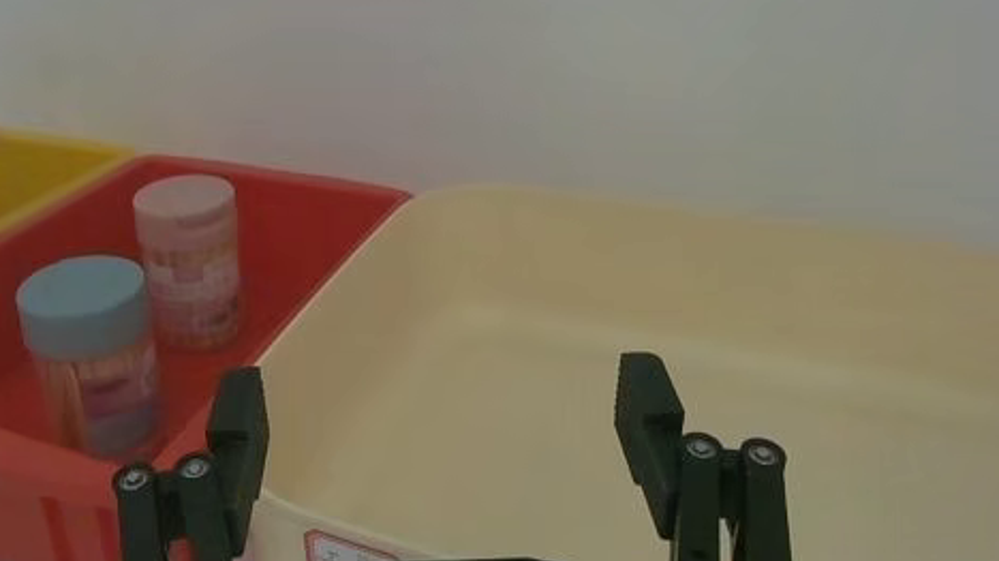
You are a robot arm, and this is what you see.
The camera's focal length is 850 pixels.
### Not the length, the width: how wide is the lid near (x=82, y=305)?
1) 200 mm
2) 414 mm
3) 47 mm
4) 97 mm
3

### The pink-lidded jar near (x=182, y=213) vs the lid near (x=82, y=305), which is nearer the lens?
1) the lid
2) the pink-lidded jar
1

